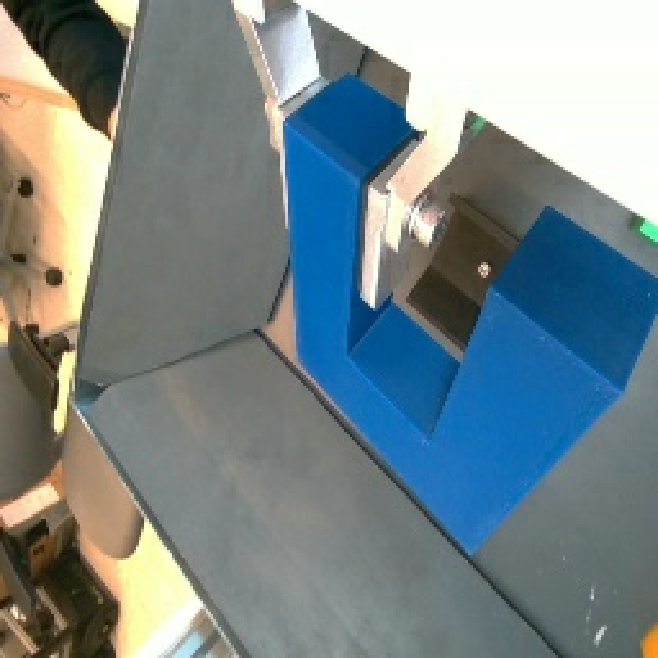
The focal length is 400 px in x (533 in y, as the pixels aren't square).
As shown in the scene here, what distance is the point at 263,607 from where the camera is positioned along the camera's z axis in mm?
411

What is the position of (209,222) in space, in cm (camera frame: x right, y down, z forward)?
(-12.7, -9.0, 45.4)

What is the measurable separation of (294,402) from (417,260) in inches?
7.66

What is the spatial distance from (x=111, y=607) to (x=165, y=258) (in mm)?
3028

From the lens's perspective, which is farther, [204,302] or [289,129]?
[204,302]

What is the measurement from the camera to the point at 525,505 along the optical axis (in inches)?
15.46

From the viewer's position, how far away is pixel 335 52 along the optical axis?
40.9 centimetres

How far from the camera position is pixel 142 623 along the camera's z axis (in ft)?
7.779

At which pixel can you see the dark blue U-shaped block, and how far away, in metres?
(435,348), 0.165 metres

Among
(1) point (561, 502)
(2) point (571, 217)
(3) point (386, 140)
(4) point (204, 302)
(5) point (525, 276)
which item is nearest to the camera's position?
(5) point (525, 276)

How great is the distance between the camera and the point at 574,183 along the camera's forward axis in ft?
1.126

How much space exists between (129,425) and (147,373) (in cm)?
5.3

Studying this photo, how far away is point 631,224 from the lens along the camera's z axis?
0.328m

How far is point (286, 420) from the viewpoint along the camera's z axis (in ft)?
1.588

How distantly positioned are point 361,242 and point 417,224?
2.2 cm

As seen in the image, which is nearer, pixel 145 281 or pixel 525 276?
pixel 525 276

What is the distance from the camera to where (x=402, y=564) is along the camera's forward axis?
1.383 feet

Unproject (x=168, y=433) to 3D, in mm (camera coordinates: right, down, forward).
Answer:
(-185, 95, 484)
